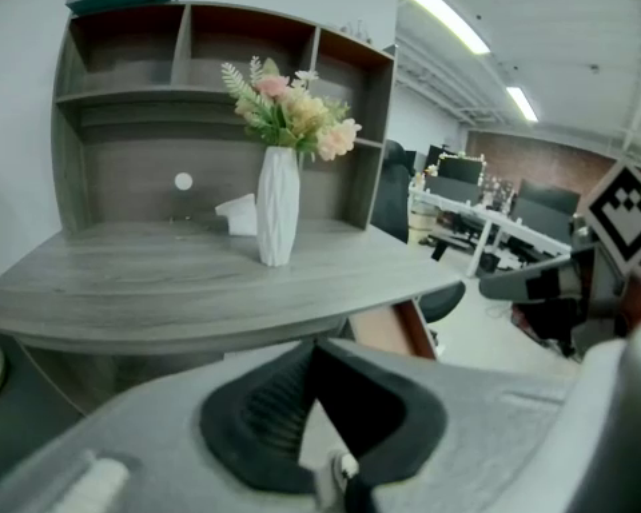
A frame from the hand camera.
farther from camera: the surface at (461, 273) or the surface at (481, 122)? the surface at (481, 122)
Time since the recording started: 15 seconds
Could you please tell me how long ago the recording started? 15 seconds ago.
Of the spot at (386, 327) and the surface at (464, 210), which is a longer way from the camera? the surface at (464, 210)
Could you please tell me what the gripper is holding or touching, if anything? The gripper doesn't appear to be holding anything.
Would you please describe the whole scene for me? This is an indoor room that looks like an office or workspace, seen past a dark gripper in the foreground. A greyish wooden desk with built-in shelves stands against a pale wall, with a decorated vase on top. Further back are more desks and dark chairs under bright ceiling lights.
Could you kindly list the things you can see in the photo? I can see a desk with shelves, a white vase of flowers, a small white object beside it, office chairs, other desks, ceiling lights, a black-and-white patterned marker and the gripper.
